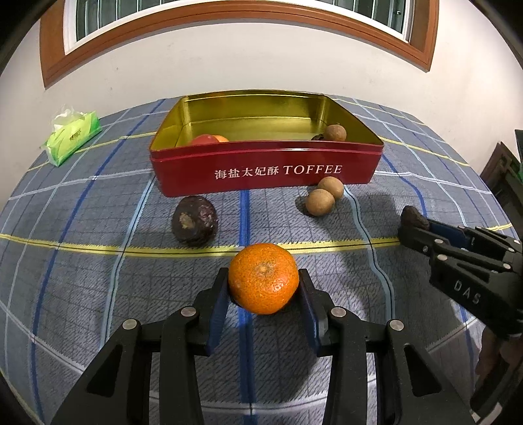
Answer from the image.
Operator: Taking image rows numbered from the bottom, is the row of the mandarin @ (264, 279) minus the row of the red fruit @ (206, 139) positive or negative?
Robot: negative
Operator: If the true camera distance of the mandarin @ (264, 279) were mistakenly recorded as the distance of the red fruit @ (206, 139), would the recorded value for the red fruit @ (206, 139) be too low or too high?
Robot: too low
